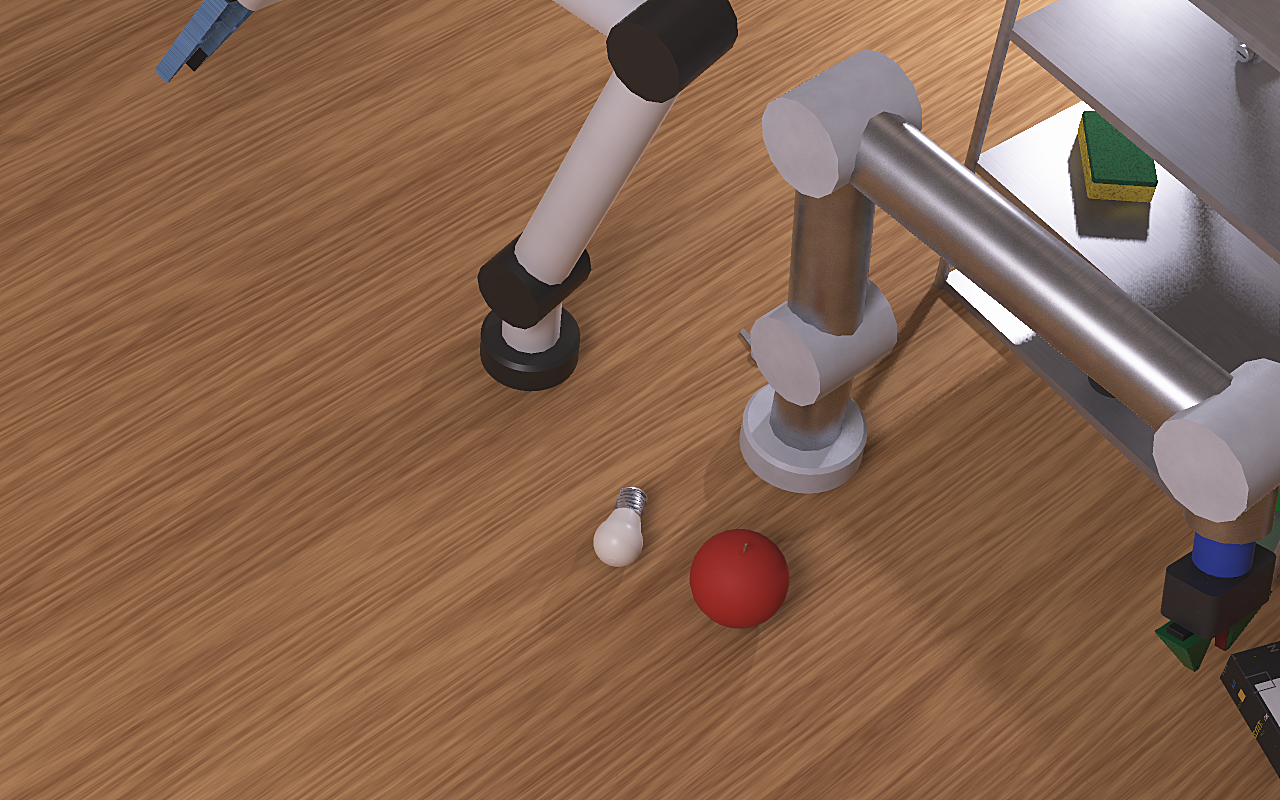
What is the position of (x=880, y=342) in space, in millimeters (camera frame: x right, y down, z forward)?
(205, -49, 2009)

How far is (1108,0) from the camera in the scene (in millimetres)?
2063

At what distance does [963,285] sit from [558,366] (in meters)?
0.415

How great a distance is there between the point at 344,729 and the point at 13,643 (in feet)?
0.936

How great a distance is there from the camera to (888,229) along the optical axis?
2326 millimetres

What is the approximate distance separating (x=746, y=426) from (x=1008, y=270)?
1.330 feet

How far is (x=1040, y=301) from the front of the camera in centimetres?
175.3

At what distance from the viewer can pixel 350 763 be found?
1.892 metres

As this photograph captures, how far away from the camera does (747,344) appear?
2214 millimetres

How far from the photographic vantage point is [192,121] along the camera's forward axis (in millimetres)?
2347

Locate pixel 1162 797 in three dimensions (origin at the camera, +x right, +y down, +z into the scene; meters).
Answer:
(0.428, 0.326, 1.931)

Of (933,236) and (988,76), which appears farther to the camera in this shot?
(988,76)

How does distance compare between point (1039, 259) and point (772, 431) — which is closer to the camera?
point (1039, 259)

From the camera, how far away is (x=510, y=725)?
1926 millimetres

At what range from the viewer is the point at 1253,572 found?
5.805ft

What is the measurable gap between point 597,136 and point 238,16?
0.551 metres

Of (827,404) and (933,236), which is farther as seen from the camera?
(827,404)
